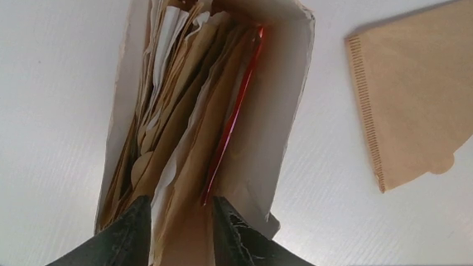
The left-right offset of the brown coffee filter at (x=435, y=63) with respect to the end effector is 16.5cm right.
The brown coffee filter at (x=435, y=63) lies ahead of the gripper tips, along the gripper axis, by 11.3cm.
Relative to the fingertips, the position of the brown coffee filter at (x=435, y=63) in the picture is higher.
